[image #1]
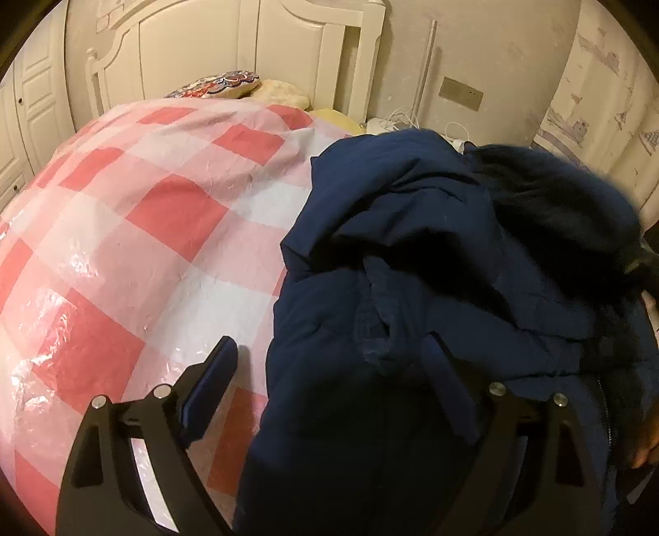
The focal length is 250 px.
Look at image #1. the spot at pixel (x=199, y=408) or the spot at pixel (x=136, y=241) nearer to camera spot at pixel (x=199, y=408)
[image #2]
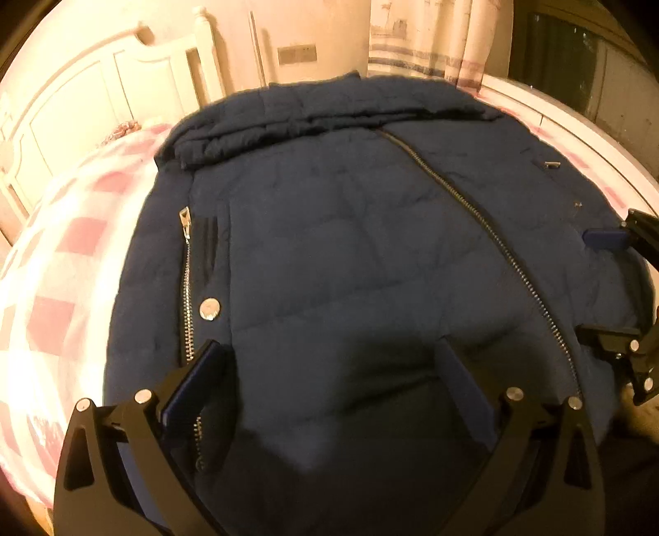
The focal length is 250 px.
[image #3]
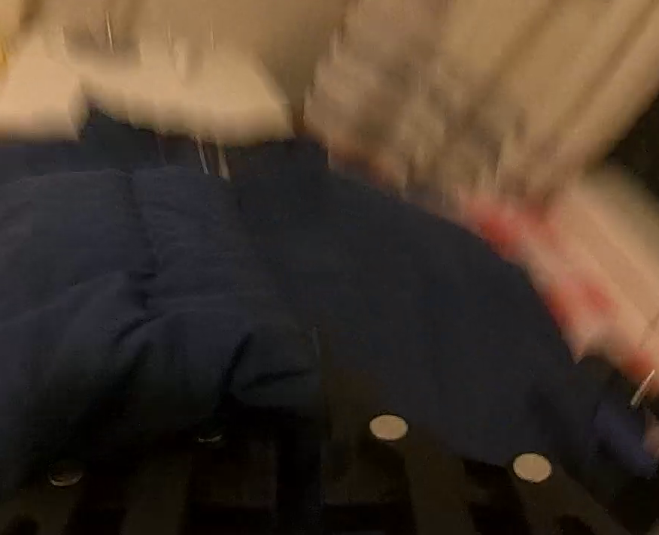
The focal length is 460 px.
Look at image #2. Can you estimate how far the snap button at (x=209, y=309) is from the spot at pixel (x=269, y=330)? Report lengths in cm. 3.9
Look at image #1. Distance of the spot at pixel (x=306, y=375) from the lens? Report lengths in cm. 9.4
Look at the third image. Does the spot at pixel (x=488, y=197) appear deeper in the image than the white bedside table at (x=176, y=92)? No
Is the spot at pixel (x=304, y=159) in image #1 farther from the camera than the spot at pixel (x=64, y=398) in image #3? Yes
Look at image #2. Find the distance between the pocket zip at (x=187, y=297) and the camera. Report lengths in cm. 13.1
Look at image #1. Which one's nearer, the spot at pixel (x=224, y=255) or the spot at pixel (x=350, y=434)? spot at pixel (x=350, y=434)
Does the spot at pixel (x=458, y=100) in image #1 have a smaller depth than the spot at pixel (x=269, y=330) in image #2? No
